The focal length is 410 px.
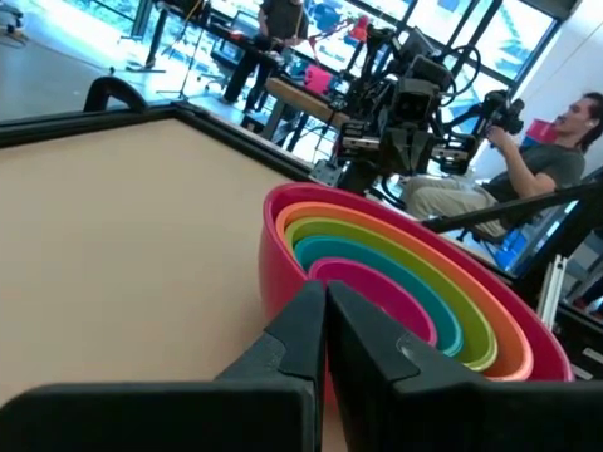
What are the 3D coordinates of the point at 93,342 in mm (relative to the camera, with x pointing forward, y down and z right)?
(272, 80, -143)

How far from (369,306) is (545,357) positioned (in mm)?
306

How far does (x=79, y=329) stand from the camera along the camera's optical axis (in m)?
0.28

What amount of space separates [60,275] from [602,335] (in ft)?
3.15

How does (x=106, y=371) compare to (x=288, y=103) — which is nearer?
(x=106, y=371)

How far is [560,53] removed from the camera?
4.16m

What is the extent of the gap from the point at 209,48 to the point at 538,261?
3.94m

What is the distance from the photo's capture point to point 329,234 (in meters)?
0.42

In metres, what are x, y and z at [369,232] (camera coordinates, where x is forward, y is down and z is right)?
(0.434, 0.007, 0.072)

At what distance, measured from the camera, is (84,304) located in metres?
0.30

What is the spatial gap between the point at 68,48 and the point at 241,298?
4.75 metres

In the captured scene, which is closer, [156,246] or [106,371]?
[106,371]

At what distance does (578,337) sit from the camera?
0.84 metres

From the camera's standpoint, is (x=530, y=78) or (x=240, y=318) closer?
(x=240, y=318)

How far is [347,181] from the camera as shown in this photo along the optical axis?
29.77 inches

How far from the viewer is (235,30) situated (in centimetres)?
384.3

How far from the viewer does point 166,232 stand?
1.416 feet

